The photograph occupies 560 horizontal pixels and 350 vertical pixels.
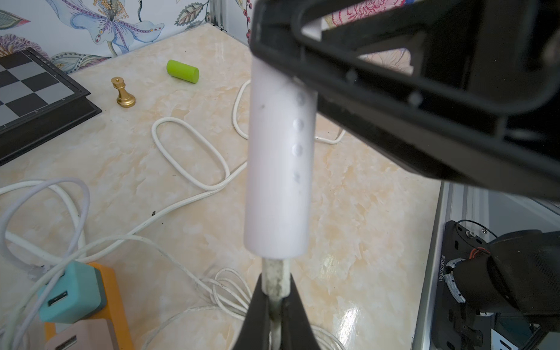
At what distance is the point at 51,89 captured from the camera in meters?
0.30

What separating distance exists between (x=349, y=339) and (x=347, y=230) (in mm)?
131

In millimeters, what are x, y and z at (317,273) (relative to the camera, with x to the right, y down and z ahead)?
(51, 129, 285)

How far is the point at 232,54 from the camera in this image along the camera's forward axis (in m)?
0.51

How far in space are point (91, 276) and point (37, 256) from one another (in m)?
0.11

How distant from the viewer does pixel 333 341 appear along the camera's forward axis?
0.820 feet

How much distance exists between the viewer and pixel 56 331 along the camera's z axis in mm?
182

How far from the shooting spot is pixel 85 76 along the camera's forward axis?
0.38 m

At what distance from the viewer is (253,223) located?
0.202ft

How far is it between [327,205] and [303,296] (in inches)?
5.35

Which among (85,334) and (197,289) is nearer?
(85,334)

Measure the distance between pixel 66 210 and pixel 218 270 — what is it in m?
0.21

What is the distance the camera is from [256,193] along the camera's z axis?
0.06 meters

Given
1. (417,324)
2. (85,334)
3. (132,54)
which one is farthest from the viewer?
(132,54)

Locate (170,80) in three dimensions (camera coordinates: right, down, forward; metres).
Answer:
(-0.234, -0.189, 0.419)

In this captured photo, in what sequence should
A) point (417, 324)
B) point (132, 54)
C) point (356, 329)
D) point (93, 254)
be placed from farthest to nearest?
1. point (132, 54)
2. point (417, 324)
3. point (356, 329)
4. point (93, 254)

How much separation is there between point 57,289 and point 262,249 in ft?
0.71

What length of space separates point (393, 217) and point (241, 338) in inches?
14.37

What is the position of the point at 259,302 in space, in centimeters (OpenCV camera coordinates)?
(-0.8, 4.4, 7.6)

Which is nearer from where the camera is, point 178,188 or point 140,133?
point 178,188

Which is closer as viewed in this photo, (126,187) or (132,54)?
(126,187)

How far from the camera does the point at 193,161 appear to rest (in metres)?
0.33

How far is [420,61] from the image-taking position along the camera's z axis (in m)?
0.07
